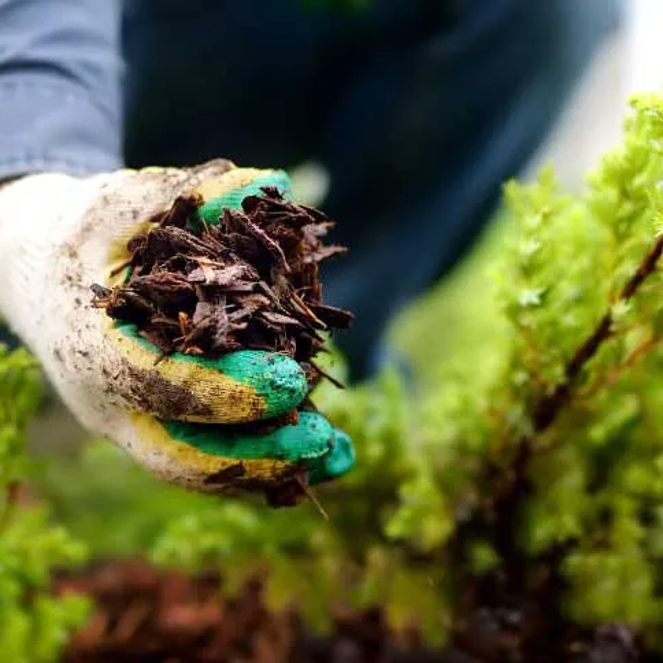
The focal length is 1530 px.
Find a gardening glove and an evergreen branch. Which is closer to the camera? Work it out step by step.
Gardening glove: at (111, 355), depth: about 55.0 cm
Evergreen branch: at (565, 393), depth: about 64.5 cm
Comparison: 55.0 < 64.5
Closer to the camera: gardening glove
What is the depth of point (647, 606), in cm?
68.1
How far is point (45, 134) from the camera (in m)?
0.64
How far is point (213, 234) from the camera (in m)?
0.54
